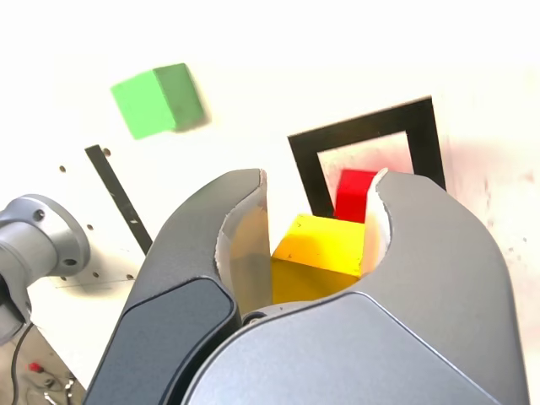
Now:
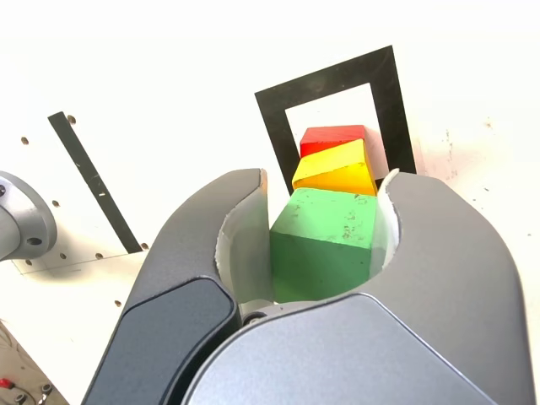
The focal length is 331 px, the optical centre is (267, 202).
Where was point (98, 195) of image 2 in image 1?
[130, 222]
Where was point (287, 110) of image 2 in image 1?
[319, 154]
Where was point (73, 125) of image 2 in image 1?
[108, 157]
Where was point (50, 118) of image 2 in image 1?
[86, 150]
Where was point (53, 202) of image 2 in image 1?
[88, 225]
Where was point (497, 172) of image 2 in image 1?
[537, 223]
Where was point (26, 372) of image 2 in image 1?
[54, 358]
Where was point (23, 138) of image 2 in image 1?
[61, 167]
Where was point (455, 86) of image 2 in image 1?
[496, 138]
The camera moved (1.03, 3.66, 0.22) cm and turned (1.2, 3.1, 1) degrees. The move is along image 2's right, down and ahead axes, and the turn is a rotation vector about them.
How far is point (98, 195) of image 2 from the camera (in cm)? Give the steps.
In image 1: (130, 222)
Lens distortion: small
Without the rotation = (130, 222) rotated by (-1.2, -3.1, -1) degrees = (109, 232)
Disparity in y = 232 - 195 = 37 px
Pixels from centre = 232 - 202 = 30 px
Depth = (focal length × move down - pixels from centre × move ahead) / disparity = (331 × 3.66 - 30 × 0.22) / 37 = (1211.46 - 6.6) / 37 = 1204.86 / 37 = 32.6 cm
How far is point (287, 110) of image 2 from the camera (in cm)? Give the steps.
In image 1: (319, 154)
Lens distortion: small
Without the rotation = (319, 154) rotated by (-1.2, -3.1, -1) degrees = (300, 161)
Disparity in y = 161 - 110 = 51 px
Pixels from centre = 161 - 202 = -41 px
Depth = (focal length × move down - pixels from centre × move ahead) / disparity = (331 × 3.66 - (-41) × 0.22) / 51 = (1211.46 - (-9.02)) / 51 = 1220.48 / 51 = 23.9 cm
